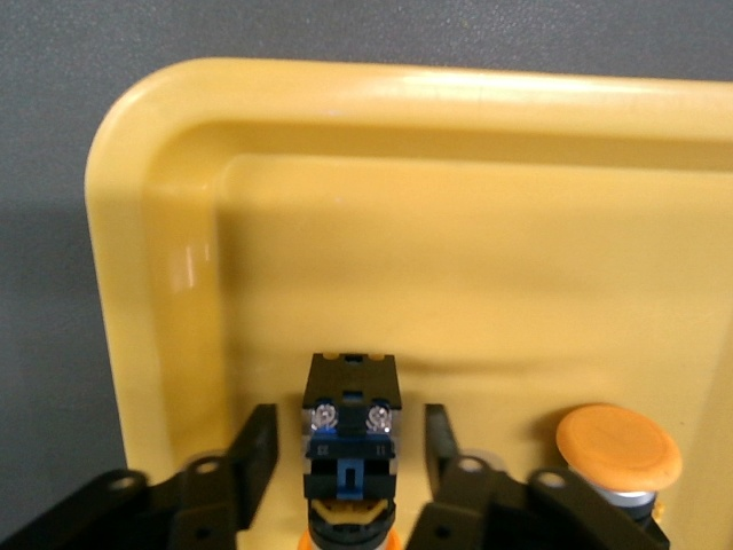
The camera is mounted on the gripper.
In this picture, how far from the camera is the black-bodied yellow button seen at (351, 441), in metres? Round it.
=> 0.13 m
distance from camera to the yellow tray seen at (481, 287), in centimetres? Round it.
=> 16 cm
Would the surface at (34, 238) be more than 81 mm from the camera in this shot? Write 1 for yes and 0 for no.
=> 1
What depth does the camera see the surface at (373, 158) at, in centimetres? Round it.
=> 14 cm
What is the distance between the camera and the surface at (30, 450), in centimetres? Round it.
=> 17 cm
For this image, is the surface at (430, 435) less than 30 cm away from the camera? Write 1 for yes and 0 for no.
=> 1
